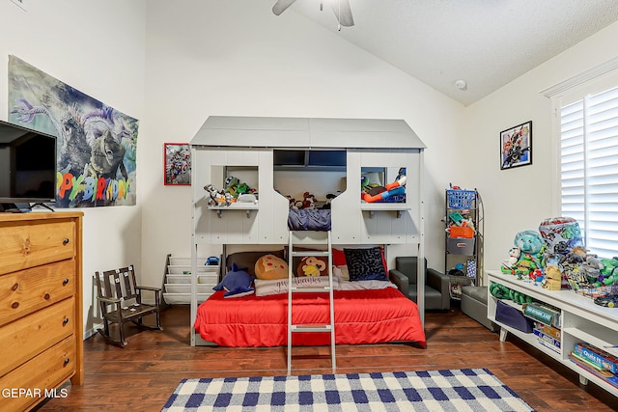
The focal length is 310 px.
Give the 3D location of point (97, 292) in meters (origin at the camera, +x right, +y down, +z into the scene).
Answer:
(-2.17, 0.89, 3.21)

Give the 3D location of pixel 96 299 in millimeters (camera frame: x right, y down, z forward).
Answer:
(-2192, 964, 3225)

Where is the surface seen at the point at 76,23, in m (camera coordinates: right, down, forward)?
(-2.17, -1.70, 2.93)

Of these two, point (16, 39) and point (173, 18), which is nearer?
point (16, 39)

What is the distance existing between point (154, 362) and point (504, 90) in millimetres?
4532

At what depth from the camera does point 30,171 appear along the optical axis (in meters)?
2.08

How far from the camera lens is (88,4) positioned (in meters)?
3.08

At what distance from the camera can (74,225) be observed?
7.39 feet

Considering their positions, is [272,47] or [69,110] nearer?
[69,110]

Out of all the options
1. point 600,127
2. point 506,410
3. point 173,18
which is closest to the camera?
point 506,410

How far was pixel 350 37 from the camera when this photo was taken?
4109 mm

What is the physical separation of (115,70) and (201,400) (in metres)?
3.49

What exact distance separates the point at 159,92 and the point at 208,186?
207cm

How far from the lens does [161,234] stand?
4160mm

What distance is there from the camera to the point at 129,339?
313cm

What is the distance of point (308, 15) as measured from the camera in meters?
4.13

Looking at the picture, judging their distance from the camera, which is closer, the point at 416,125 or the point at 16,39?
the point at 16,39

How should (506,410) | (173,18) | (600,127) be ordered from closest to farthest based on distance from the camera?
1. (506,410)
2. (600,127)
3. (173,18)

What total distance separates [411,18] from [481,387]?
3.38 metres

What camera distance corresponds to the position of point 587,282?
2.35 metres

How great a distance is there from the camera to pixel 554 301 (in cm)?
239

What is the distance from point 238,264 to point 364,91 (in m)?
2.84

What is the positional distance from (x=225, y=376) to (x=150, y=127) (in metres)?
3.25
